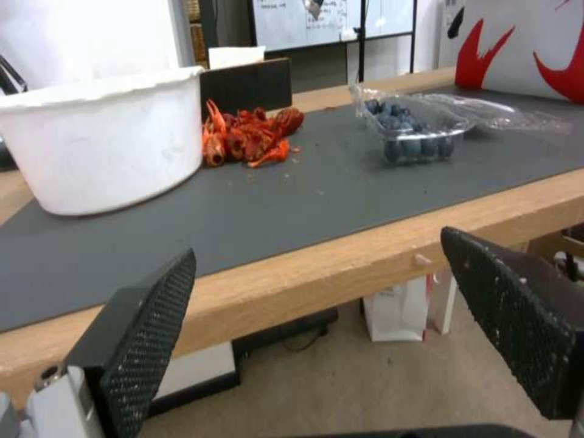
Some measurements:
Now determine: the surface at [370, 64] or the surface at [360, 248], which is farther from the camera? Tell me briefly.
Probably the surface at [370, 64].
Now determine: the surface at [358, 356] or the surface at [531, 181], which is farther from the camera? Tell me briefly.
Probably the surface at [358, 356].
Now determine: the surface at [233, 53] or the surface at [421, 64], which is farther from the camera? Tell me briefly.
Probably the surface at [421, 64].
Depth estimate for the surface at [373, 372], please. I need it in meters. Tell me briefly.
The depth is 1.085m.
